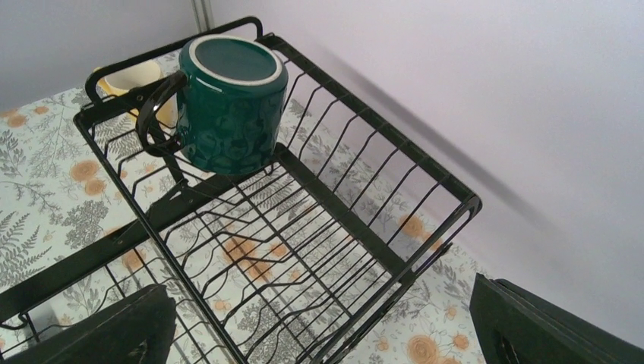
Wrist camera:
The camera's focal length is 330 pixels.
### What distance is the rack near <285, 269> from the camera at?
45.8 cm

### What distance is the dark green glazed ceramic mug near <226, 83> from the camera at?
22.7 cm

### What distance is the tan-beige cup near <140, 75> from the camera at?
52.2 cm

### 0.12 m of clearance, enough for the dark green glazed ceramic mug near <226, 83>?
Yep

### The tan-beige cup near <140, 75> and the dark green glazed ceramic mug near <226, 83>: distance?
38.8 cm

